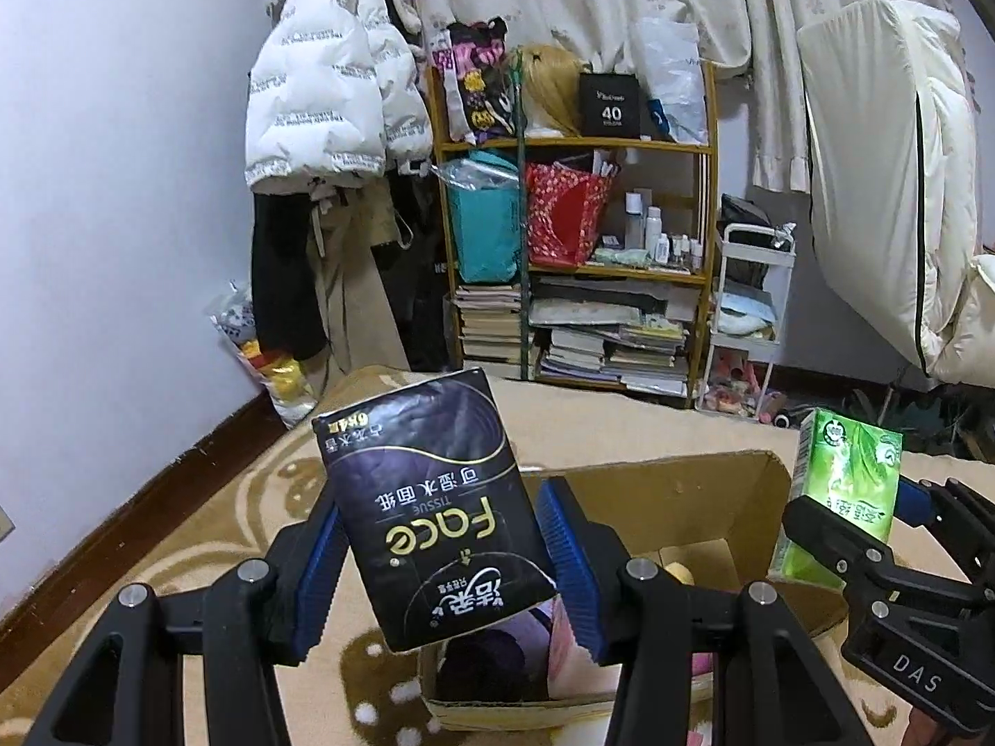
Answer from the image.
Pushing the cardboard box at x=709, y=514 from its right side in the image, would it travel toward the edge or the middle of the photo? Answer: the middle
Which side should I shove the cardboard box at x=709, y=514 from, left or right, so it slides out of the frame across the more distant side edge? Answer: right
